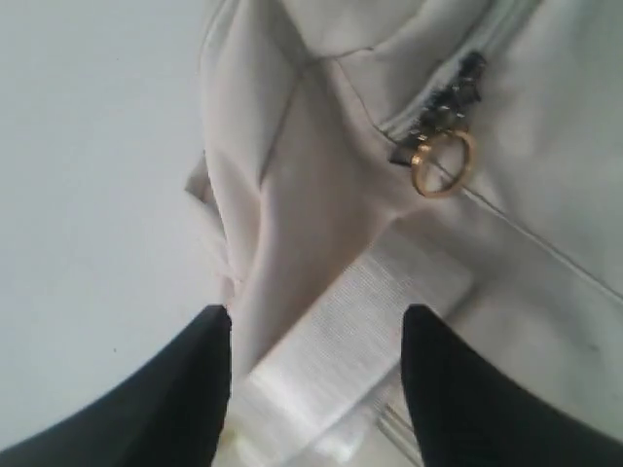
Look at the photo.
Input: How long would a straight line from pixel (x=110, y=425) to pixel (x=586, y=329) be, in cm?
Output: 21.1 centimeters
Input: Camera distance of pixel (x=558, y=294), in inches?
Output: 8.5 inches
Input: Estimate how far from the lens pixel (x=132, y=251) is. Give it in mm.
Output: 281 millimeters
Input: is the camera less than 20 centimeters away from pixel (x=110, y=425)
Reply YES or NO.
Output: YES
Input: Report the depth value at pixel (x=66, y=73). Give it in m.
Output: 0.304 meters
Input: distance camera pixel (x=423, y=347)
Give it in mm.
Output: 99 millimeters
